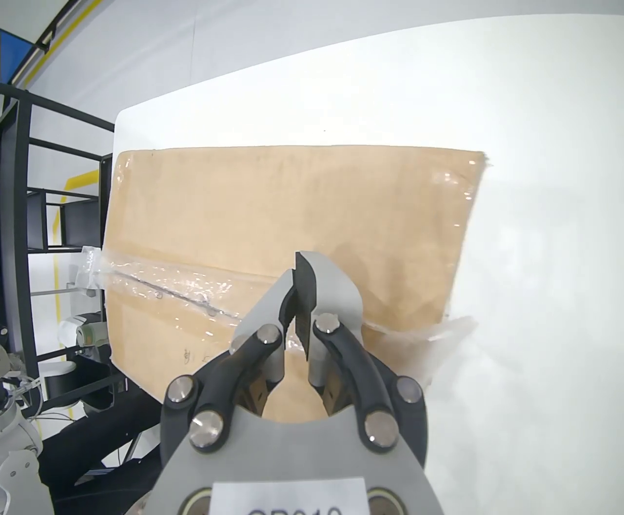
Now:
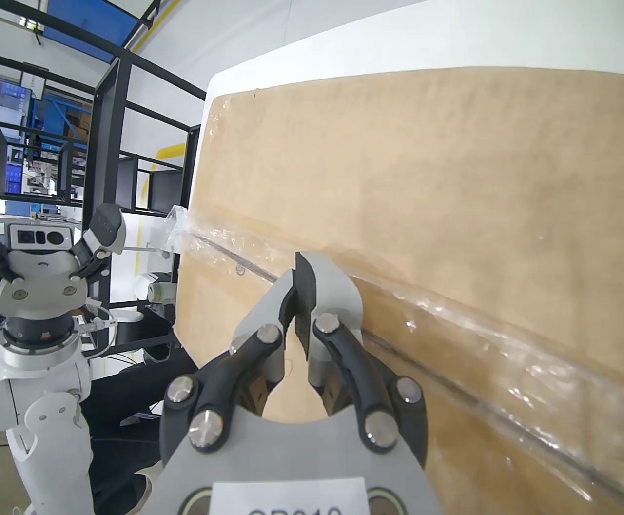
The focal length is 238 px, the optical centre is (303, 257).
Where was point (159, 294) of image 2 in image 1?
[90, 336]
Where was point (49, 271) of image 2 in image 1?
out of view
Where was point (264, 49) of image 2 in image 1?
[174, 72]
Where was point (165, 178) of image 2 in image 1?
[79, 209]
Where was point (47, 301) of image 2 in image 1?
out of view
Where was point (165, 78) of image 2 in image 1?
[68, 114]
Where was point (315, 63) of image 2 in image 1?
[215, 100]
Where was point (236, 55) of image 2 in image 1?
[145, 77]
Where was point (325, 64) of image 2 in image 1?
[224, 102]
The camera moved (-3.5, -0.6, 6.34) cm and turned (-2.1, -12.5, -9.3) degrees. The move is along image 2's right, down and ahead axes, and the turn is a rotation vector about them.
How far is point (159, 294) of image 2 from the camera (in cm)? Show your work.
Match in image 1: (90, 336)
Lens distortion: small
With the camera's turn undone = (90, 336) rotated by (2.1, 12.5, 9.3) degrees = (163, 290)
Disparity in x = 163 - 159 = 4 px, too small to triangulate
Depth by eye ≈ 84.8 cm
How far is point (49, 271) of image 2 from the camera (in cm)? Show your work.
Match in image 1: out of view, so can't triangulate
Depth by eye ≈ 21.8 cm
